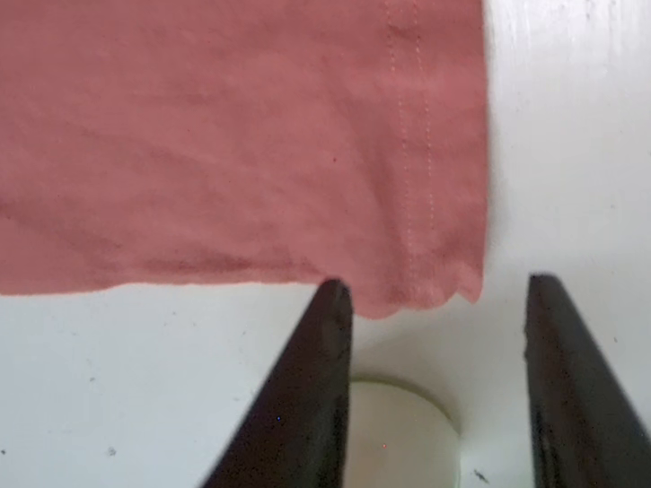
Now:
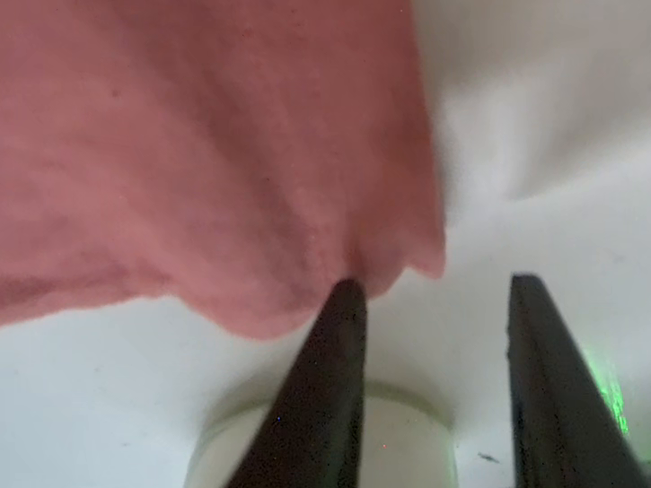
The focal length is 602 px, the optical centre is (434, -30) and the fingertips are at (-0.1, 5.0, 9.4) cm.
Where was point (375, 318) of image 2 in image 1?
[417, 327]
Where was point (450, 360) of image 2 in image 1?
[468, 375]
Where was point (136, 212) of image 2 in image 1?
[317, 226]
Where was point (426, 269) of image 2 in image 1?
[469, 293]
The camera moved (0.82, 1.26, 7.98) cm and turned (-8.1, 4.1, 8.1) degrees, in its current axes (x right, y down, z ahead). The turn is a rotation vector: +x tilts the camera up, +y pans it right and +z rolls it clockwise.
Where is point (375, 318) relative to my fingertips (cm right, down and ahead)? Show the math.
In image 1: (417, 327)
Lens distortion: small, but non-square pixels can throw off triangulation
Depth by eye: about 12.0 cm
Right of the camera: about -1.2 cm
Down from the camera: about 6.5 cm
From the fingertips = (right, down, depth) - fingertips = (-1.2, 6.5, 12.0) - (-0.1, 5.0, 9.4) = (-1.1, 1.5, 2.6) cm
Between the fingers? no
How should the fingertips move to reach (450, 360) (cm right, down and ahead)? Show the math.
In image 1: (468, 375)
Lens distortion: small, but non-square pixels can throw off triangulation
Depth by eye: about 13.1 cm
Right of the camera: about 0.3 cm
Down from the camera: about 8.0 cm
From the fingertips = (right, down, depth) - fingertips = (0.3, 8.0, 13.1) - (-0.1, 5.0, 9.4) = (0.4, 3.0, 3.7) cm
Between the fingers? no
